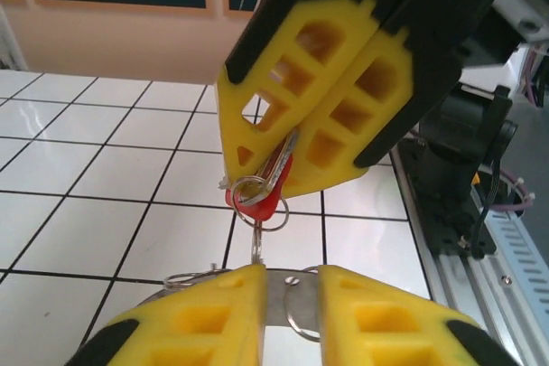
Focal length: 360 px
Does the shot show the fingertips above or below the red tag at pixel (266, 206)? below
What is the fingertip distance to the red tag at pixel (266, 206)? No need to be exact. 2 cm
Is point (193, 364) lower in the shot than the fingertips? yes
